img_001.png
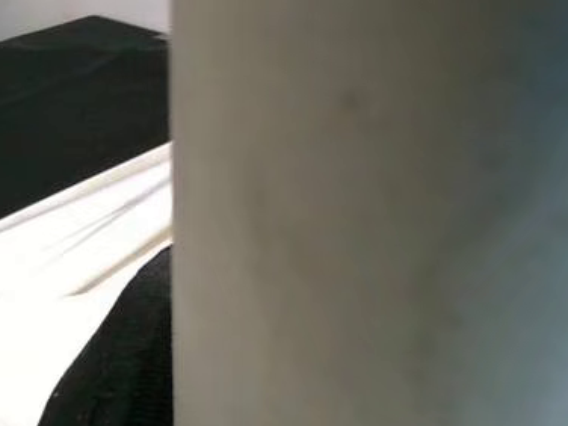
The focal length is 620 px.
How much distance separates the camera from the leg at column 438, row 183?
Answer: about 4.9 cm
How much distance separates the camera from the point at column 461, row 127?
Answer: about 4.7 cm
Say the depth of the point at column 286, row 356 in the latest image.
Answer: about 5.9 cm
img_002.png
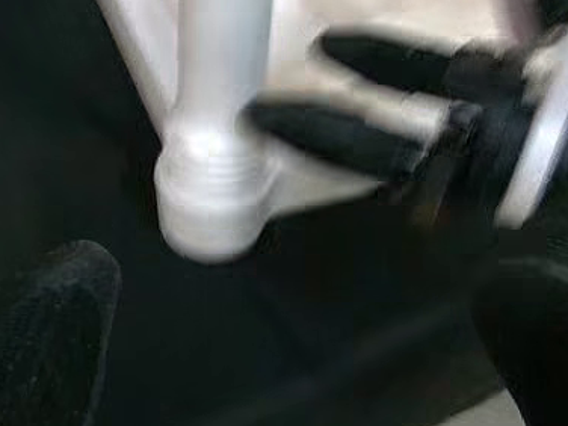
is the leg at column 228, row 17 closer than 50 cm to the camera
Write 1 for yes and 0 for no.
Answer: 1
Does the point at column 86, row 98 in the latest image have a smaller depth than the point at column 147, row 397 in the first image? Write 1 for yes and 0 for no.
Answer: 0
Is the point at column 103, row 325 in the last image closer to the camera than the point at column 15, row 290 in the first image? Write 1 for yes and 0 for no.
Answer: 1
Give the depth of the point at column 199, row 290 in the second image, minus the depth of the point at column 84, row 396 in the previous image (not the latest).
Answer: 22.5 cm
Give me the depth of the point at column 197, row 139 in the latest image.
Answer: about 28.9 cm
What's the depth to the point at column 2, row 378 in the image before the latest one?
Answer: about 32.1 cm
